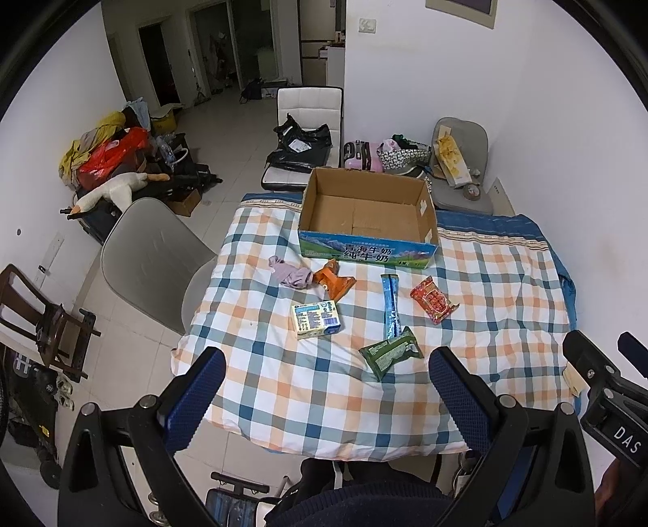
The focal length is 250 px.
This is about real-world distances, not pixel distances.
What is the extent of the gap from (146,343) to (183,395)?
1599 millimetres

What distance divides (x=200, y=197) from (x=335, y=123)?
1.254 meters

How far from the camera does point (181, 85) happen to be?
2846 mm

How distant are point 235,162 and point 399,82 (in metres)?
1.664

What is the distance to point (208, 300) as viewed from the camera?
0.591 m

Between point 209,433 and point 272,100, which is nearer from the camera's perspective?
point 209,433

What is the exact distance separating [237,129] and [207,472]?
3.226 meters

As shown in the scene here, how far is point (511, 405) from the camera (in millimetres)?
61

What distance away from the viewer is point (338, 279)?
0.570 meters

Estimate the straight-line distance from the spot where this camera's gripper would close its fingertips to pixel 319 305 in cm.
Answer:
39.1

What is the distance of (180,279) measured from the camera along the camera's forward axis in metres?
0.881

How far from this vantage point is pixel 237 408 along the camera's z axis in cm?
43.9

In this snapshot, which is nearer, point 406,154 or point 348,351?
point 348,351

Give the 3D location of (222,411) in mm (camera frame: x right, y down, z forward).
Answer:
(-219, 290, 435)

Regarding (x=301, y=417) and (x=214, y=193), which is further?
(x=214, y=193)

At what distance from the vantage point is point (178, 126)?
275.9cm

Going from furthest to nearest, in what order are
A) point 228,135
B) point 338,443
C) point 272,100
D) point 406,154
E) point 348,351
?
point 272,100 → point 228,135 → point 406,154 → point 348,351 → point 338,443

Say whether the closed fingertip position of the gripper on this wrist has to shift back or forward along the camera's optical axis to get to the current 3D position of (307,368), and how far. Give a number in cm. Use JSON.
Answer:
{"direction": "forward", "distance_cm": 35.2}

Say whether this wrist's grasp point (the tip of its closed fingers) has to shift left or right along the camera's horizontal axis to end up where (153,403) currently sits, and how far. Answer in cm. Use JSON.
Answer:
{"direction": "left", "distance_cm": 6.1}

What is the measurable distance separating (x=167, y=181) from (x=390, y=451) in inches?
79.66

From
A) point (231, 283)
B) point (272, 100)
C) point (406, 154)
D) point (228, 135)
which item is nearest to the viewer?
point (231, 283)

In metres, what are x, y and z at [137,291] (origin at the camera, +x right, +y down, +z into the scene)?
(-0.636, 0.059, 0.667)

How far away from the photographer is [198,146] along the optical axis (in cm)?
235.4

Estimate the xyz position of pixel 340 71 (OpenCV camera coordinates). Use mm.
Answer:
(147, -2059, 1928)

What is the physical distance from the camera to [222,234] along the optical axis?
1.655 m

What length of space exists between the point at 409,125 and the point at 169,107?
337.2 cm

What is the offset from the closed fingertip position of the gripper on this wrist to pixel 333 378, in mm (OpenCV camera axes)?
(15, 174, 340)
